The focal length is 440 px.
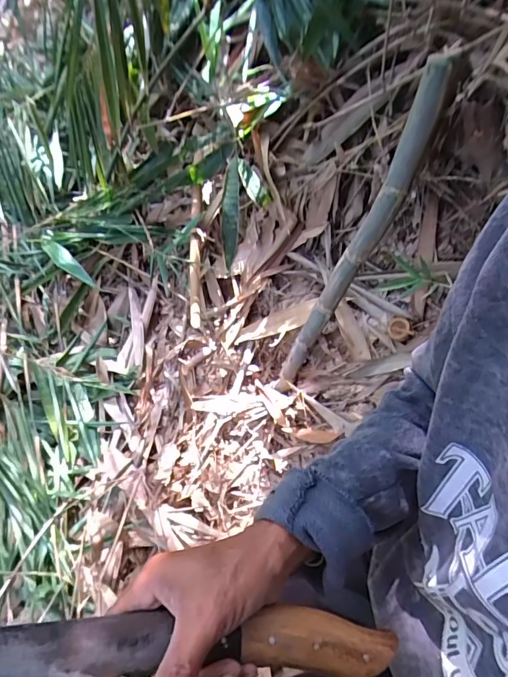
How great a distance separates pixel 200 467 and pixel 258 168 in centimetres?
76.7

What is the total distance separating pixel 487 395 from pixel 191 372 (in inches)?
37.97

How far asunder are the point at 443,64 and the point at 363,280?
46.3 cm

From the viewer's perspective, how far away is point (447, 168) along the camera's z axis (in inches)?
38.21

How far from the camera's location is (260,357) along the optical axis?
3.781 feet

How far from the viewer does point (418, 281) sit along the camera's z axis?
1.018 meters

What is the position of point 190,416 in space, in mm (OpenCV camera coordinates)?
(-170, 209, 1177)

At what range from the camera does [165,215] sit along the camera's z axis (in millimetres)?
1266

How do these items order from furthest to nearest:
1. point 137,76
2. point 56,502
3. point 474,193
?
point 56,502
point 137,76
point 474,193

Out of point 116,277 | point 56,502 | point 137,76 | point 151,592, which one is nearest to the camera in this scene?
point 151,592

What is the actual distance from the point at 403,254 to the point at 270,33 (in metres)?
0.659

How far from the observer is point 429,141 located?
78.7 centimetres

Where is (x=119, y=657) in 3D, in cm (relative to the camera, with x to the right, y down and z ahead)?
(-8.2, 19.4, 26.7)

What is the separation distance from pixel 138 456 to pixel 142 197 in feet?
2.350

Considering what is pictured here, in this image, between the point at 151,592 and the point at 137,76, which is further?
the point at 137,76

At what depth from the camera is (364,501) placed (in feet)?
1.091

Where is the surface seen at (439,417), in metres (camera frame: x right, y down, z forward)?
(0.129, 0.055, 0.306)

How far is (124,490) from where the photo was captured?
110.8 cm

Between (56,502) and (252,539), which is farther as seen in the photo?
(56,502)

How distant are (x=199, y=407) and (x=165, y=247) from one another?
0.454 meters

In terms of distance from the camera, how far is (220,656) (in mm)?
280

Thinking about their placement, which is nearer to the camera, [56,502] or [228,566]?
[228,566]

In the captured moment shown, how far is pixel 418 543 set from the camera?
386 mm
